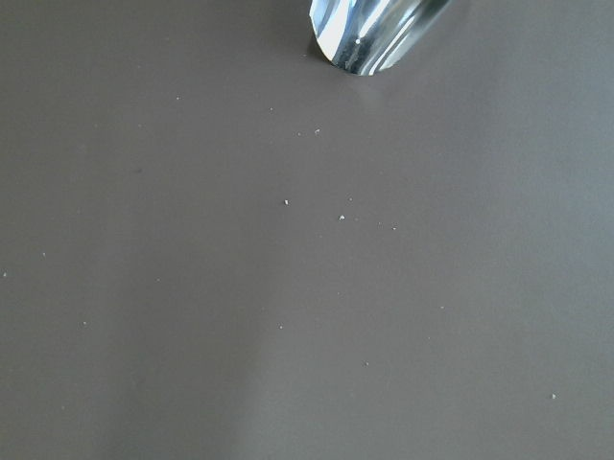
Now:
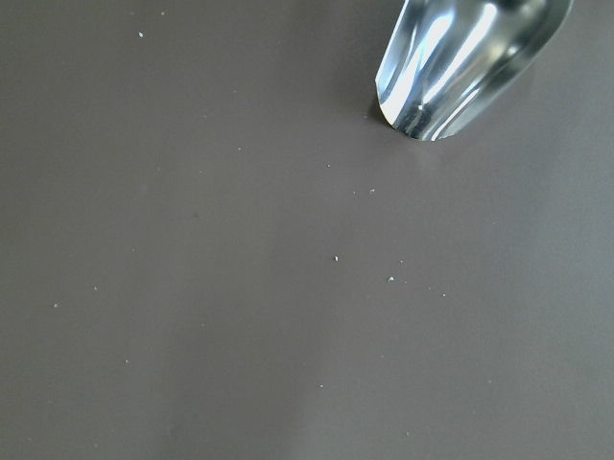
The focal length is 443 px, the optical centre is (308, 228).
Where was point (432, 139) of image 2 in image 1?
[371, 72]
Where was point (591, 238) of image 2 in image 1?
[533, 160]
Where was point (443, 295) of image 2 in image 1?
[394, 229]
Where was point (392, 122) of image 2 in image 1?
[331, 58]
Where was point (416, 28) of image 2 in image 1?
out of view
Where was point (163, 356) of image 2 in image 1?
[121, 315]
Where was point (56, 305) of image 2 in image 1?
[5, 274]
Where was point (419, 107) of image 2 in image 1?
[357, 41]
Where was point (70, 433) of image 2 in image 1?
[36, 398]
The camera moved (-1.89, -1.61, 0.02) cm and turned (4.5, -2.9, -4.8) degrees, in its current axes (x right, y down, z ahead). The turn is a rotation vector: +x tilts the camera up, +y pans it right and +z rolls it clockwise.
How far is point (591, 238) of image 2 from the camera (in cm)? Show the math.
In image 1: (533, 160)
Lens distortion: small
With the camera's turn undone = (533, 160) rotated by (-4.5, 2.9, 4.8) degrees = (564, 214)
Parallax in x = 564 - 591 = -27 px
Pixels from centre = 564 - 308 = 256 px
Depth = (focal length · move right - pixels from centre · move ahead) / parallax = (443 · (-1.89) - 256 · 0.02) / (-27) = (-837.27 - 5.12) / (-27) = -842.39 / (-27) = 31.2 cm
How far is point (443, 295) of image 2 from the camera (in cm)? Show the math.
In image 1: (394, 229)
Lens distortion: small
With the camera's turn undone = (394, 229) rotated by (-4.5, 2.9, 4.8) degrees = (416, 272)
Parallax in x = 416 - 443 = -27 px
Pixels from centre = 416 - 308 = 108 px
Depth = (focal length · move right - pixels from centre · move ahead) / parallax = (443 · (-1.89) - 108 · 0.02) / (-27) = (-837.27 - 2.16) / (-27) = -839.43 / (-27) = 31.1 cm
